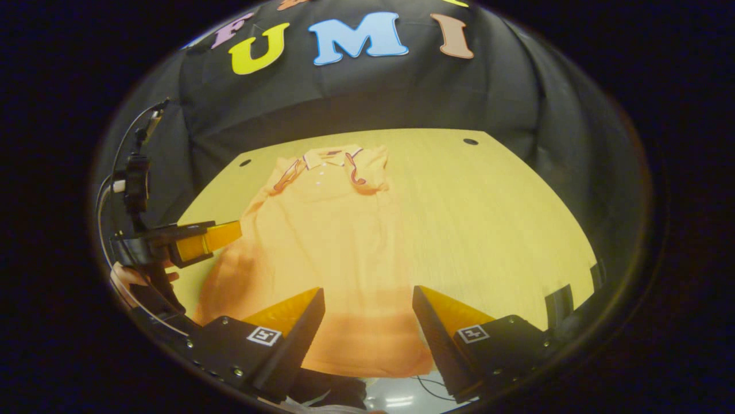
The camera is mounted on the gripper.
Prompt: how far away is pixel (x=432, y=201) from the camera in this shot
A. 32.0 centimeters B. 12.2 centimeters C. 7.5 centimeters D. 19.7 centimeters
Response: A

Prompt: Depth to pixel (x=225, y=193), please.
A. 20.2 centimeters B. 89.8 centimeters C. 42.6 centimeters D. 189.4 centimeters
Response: C

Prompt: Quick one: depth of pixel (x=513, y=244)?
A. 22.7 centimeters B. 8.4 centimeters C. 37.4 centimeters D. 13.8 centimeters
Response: A

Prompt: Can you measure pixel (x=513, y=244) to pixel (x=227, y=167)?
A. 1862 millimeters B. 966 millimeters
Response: B

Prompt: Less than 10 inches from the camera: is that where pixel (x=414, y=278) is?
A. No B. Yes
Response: B

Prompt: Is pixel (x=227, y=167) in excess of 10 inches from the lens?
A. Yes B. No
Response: A

